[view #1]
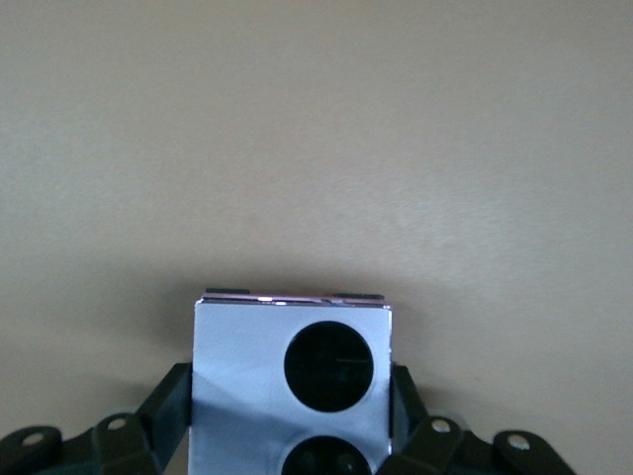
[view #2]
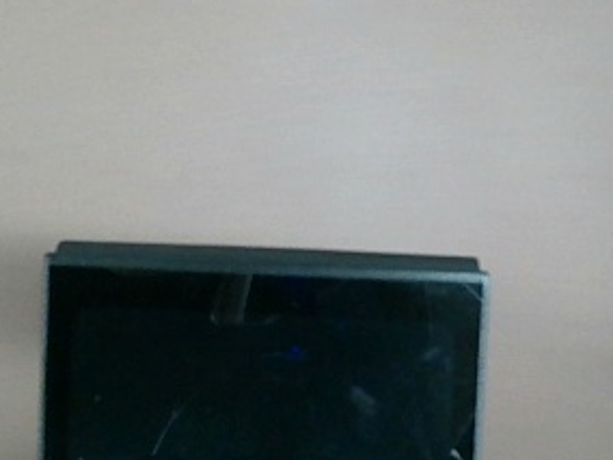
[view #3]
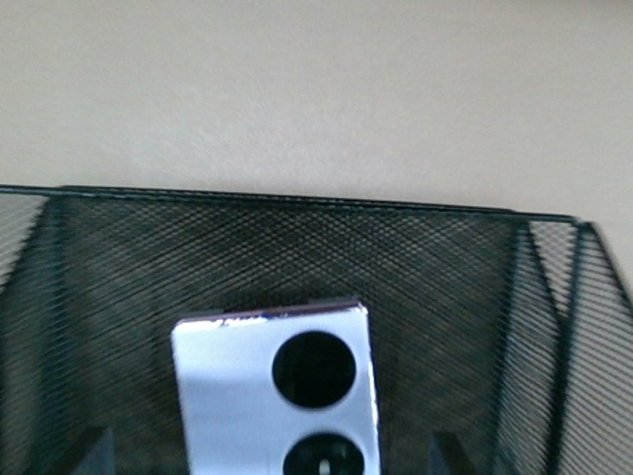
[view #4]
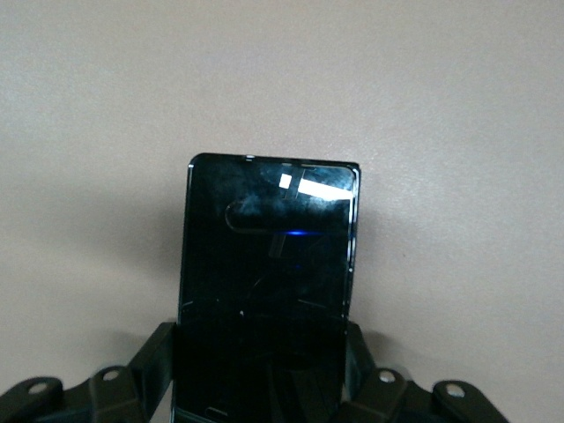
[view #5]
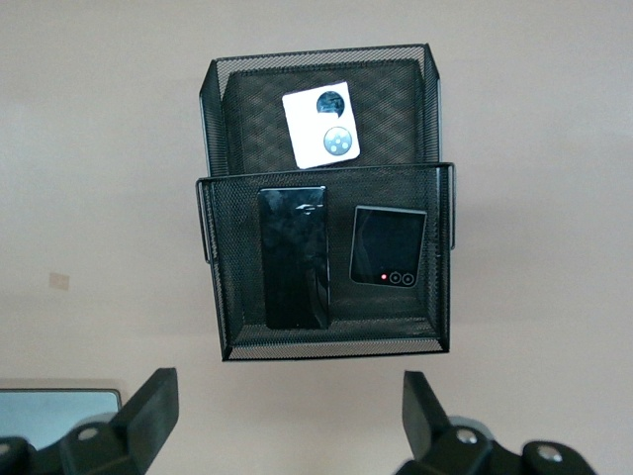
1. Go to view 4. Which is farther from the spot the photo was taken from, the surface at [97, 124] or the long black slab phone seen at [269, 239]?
The surface at [97, 124]
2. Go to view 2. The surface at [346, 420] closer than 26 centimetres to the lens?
Yes
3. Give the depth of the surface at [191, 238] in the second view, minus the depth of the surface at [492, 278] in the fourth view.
13.4 centimetres
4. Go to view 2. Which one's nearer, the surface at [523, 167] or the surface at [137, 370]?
The surface at [137, 370]
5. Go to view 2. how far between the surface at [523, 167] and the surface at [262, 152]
8.9 centimetres
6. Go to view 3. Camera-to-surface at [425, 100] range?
28.5 centimetres
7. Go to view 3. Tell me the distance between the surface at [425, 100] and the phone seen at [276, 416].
17.8 centimetres
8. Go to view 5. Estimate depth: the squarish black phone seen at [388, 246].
39.7 centimetres
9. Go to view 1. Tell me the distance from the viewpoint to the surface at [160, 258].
16.7 centimetres
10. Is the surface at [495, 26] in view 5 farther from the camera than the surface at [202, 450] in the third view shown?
Yes
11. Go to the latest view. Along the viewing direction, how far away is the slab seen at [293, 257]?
40.7 centimetres
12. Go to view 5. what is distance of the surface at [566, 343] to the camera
56.1 centimetres
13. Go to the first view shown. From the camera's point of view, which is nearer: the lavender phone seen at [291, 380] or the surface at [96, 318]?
The lavender phone seen at [291, 380]
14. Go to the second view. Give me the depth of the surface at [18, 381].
27.7 centimetres
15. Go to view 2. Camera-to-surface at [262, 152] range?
28.0 centimetres
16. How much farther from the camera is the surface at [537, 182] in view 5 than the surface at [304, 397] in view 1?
37.9 centimetres
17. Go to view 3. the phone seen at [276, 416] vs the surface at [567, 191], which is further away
The surface at [567, 191]
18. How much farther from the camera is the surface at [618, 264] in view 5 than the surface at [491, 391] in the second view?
25.2 centimetres
